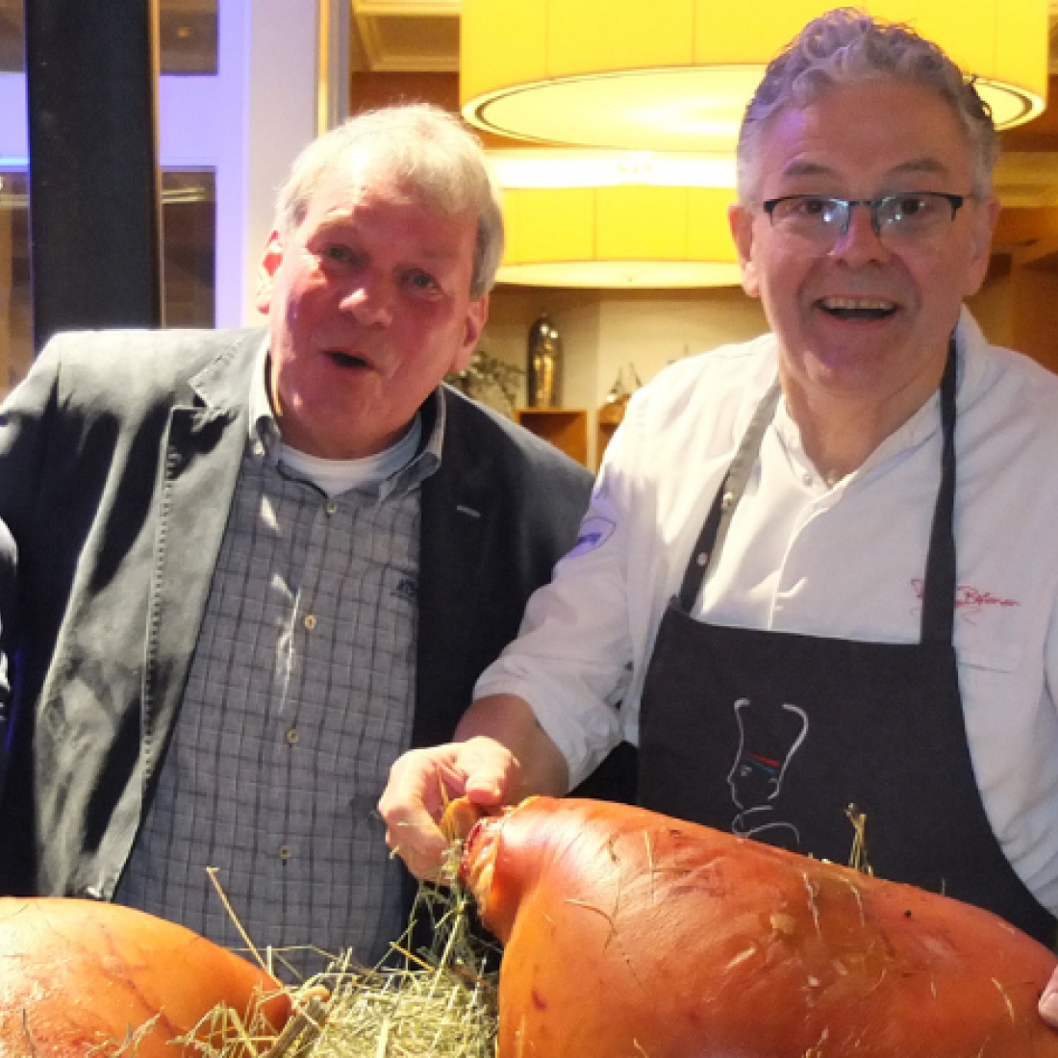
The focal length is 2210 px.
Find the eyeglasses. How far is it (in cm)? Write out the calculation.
Pixel: (884, 214)
Edge pixels: (768, 214), (957, 214)
Span in the image = 957 - 768 = 189 px
Actual span ≈ 14.0 cm
Distance = focal length · actual span / span in the image = 2210 · 14.0 / 189 = 163.7 cm
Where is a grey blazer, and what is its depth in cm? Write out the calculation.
Pixel: (155, 547)
Edge pixels: (17, 641), (544, 443)
Span in the image = √((544 - 17)² + (641 - 443)²) = 563 px
Actual span ≈ 50.9 cm
Distance = focal length · actual span / span in the image = 2210 · 50.9 / 563 = 199.8 cm
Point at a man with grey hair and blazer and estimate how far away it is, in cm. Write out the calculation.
Pixel: (271, 557)
Edge pixels: (153, 911), (426, 107)
Span in the image = √((426 - 153)² + (911 - 107)²) = 849 px
Actual span ≈ 76.5 cm
Distance = focal length · actual span / span in the image = 2210 · 76.5 / 849 = 199.1 cm
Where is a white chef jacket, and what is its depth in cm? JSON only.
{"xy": [859, 571], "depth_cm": 164.5}
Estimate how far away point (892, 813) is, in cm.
159.7
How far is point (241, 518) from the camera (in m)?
2.02
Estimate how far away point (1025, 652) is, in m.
1.59
